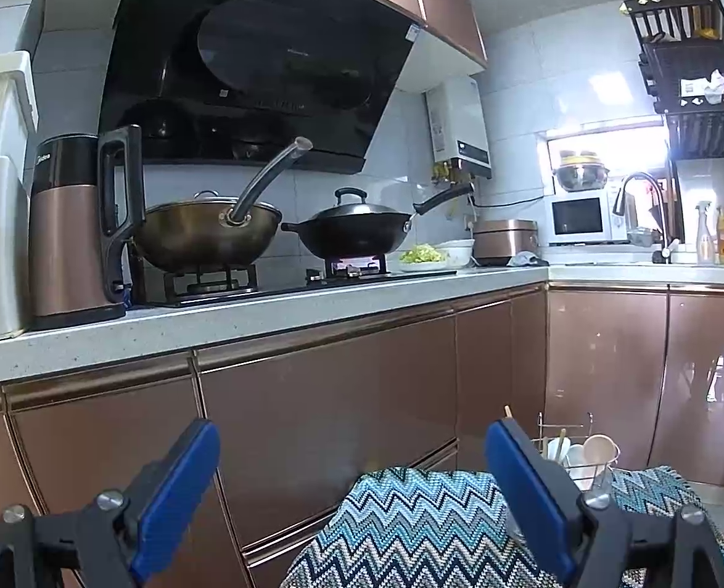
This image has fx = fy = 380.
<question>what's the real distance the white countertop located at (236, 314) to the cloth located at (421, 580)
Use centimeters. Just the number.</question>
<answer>42</answer>
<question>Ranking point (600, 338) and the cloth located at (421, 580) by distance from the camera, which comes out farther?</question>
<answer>point (600, 338)</answer>
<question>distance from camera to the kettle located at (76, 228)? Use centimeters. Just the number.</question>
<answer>38</answer>
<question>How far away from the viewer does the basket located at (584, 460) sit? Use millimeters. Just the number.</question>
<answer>408</answer>
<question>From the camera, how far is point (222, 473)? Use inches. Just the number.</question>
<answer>18</answer>
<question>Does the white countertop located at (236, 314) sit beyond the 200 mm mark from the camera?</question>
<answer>Yes</answer>
